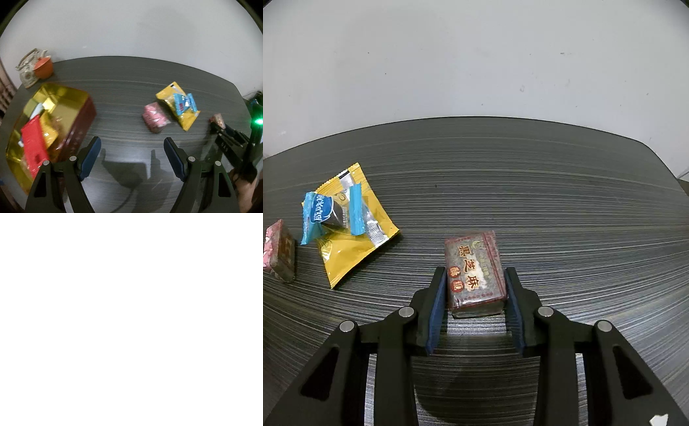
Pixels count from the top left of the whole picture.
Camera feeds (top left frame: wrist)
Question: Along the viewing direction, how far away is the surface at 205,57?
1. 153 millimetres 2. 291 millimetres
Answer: 2.

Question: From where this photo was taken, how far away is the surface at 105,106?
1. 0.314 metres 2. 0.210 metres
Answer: 2.

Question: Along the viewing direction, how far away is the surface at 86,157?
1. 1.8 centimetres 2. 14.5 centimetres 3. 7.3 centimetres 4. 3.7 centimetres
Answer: 3.

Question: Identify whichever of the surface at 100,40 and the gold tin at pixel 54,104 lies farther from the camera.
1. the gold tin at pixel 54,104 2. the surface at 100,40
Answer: 2.

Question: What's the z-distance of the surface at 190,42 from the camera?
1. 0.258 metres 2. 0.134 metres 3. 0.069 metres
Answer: 1.

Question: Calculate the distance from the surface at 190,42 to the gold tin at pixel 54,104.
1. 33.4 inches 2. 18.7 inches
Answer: 2.

